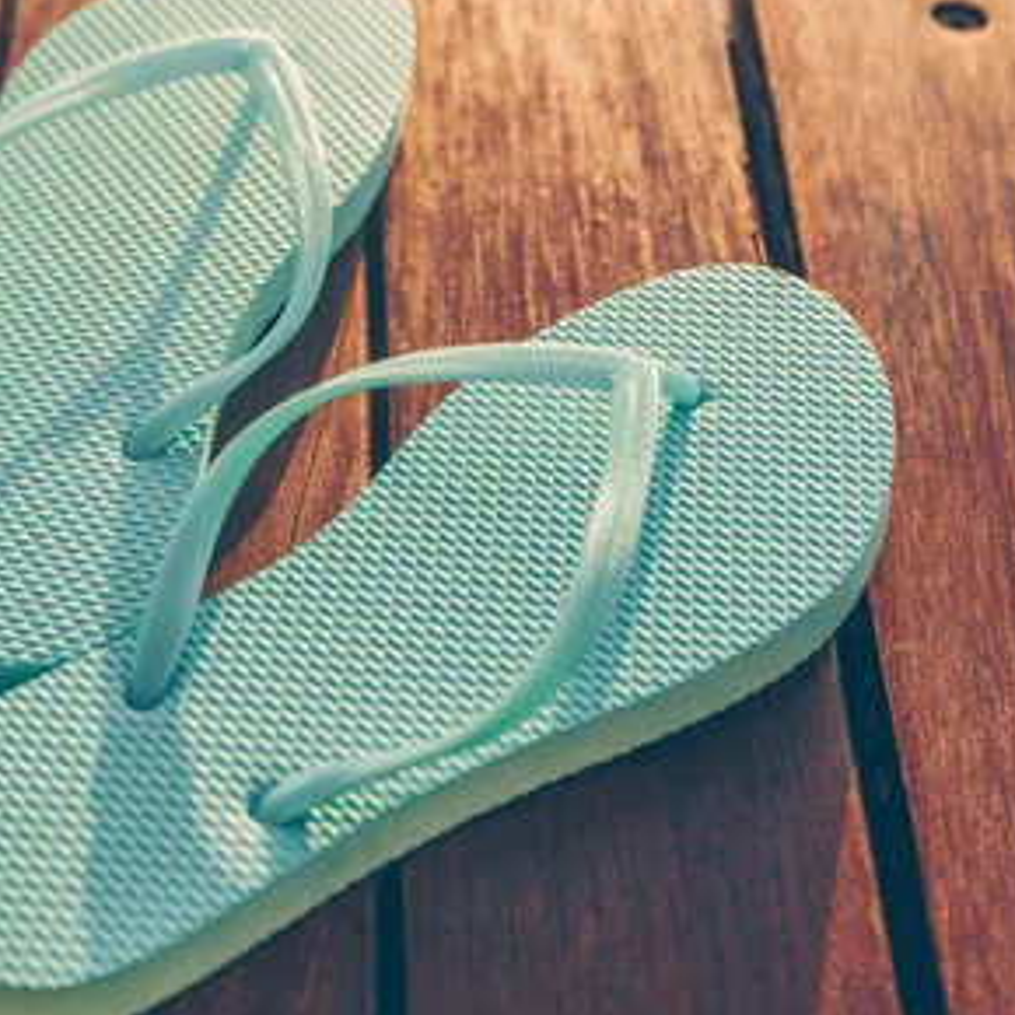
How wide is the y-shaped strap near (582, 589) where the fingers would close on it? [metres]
0.080
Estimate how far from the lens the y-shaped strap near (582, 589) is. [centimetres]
64.1
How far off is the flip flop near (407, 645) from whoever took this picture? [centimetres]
66.4
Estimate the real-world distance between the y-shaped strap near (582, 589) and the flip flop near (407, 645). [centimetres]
4.5
